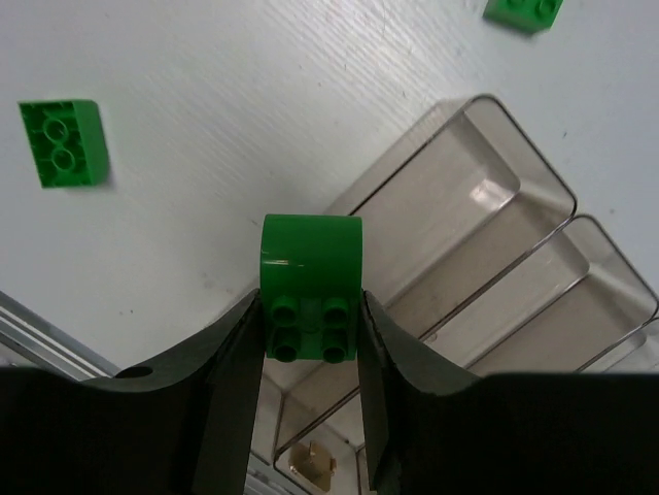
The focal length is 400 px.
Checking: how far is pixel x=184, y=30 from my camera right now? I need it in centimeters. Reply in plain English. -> From the look of it, pixel x=184, y=30 is 22.3 cm from the camera.
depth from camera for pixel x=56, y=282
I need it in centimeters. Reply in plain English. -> The estimated depth of pixel x=56, y=282 from the camera is 27.5 cm.
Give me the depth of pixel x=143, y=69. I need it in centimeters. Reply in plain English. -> The camera is separated from pixel x=143, y=69 by 23.0 cm.
